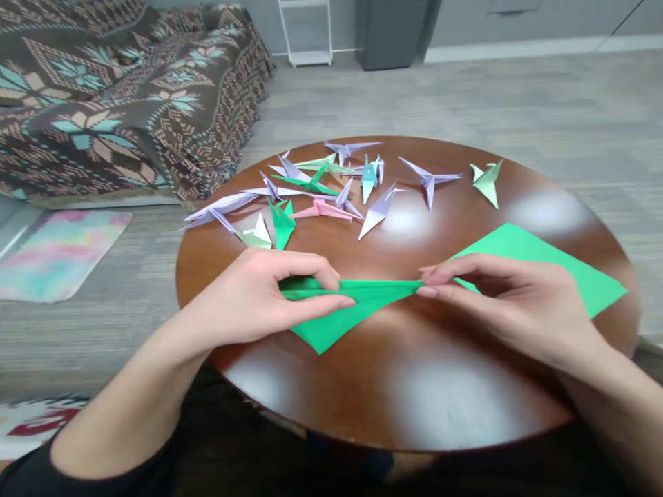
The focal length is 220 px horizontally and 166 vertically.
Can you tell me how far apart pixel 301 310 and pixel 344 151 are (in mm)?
384

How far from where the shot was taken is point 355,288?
18.2 cm

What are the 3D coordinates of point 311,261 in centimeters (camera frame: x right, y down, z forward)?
(-1.4, 1.3, 15.9)

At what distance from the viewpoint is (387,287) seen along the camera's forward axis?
7.18 inches

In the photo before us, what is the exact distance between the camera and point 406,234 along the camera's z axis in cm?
125.1

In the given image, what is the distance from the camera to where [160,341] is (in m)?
0.15

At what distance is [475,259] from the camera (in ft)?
0.52

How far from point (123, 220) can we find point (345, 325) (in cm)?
158.2

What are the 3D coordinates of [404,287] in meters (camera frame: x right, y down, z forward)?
(0.062, 0.044, 0.183)

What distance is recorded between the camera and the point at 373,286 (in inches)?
7.16

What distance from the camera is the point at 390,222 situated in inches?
47.60

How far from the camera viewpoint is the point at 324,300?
16.7cm

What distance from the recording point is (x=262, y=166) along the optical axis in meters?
0.41

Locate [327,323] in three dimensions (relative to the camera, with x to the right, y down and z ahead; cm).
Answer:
(-0.3, 9.0, 19.5)

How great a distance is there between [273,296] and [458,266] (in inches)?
5.47
